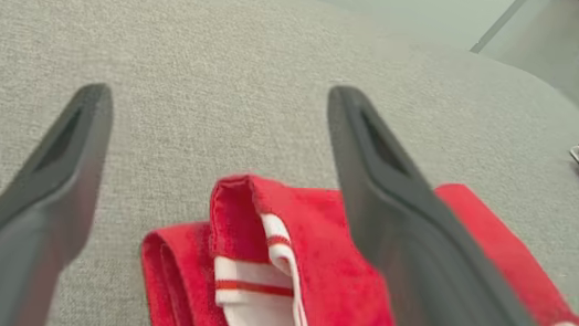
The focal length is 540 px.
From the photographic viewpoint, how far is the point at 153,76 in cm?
28.6

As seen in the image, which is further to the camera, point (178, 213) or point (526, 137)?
point (526, 137)

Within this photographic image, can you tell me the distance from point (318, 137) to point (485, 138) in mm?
190

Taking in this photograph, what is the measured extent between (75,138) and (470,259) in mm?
61

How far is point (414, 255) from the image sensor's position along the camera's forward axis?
77 mm

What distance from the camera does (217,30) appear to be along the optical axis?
0.36 meters

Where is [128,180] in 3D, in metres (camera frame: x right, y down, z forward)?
(-0.070, 0.008, 0.235)

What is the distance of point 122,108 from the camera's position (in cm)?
25.9

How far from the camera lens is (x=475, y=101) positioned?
51.8cm

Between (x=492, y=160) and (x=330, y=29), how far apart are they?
164mm

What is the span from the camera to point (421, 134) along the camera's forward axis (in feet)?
1.32

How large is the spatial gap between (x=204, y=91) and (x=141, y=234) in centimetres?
10.6

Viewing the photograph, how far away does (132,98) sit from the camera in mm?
267

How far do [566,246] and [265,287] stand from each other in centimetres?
27.7

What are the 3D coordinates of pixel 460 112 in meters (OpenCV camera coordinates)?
(0.140, -0.044, 0.474)

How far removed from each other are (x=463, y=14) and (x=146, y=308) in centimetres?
92.3

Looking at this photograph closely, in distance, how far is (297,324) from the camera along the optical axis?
20.5cm

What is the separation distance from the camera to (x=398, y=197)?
0.08 m

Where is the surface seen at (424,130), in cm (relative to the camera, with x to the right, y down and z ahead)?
(9.7, -2.5, 41.2)
